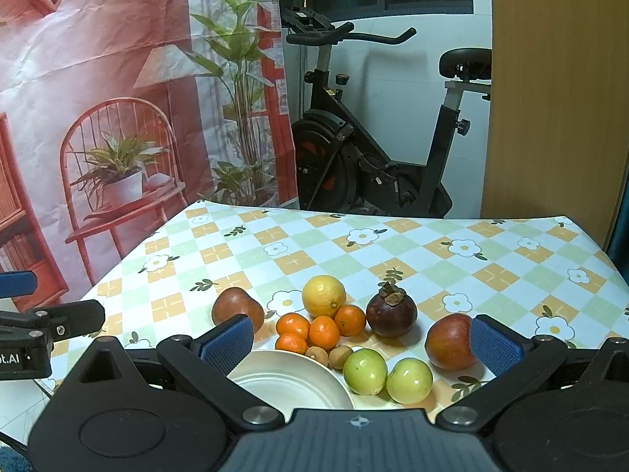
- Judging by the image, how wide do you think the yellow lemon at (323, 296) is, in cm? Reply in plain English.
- To grasp the yellow lemon at (323, 296), the gripper must open about 5.6 cm.
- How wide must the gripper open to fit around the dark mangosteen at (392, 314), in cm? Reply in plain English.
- To fit around the dark mangosteen at (392, 314), the fingers should spread 5.9 cm.
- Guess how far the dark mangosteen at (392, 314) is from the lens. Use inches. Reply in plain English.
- The z-distance from the camera to the dark mangosteen at (392, 314) is 14.7 in.
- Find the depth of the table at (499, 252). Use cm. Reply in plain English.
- Seen from the camera, the table at (499, 252) lies at a depth of 54.2 cm.
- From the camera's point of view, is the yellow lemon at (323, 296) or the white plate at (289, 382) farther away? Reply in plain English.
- From the camera's viewpoint, the farther of the white plate at (289, 382) and the yellow lemon at (323, 296) is the yellow lemon.
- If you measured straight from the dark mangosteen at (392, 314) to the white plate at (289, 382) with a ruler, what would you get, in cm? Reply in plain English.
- Going straight from the dark mangosteen at (392, 314) to the white plate at (289, 382) covers 13.7 cm.
